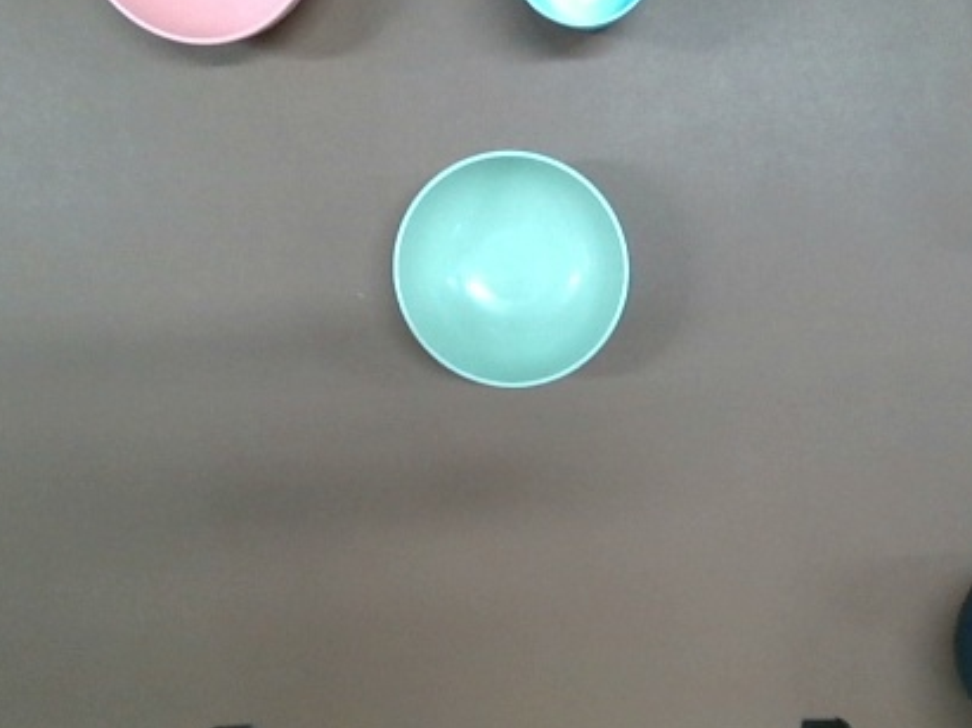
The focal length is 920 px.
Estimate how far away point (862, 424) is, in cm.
60.0
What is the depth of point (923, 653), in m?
0.64
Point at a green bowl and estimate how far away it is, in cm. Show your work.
Pixel: (512, 261)
Edge pixels: (393, 269), (627, 269)
Apparent span = 627 − 393 = 234 px
Actual span ≈ 14.0 cm
Depth = focal length × actual span / apparent span = 920 × 14.0 / 234 = 55.0 cm
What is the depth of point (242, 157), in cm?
56.5
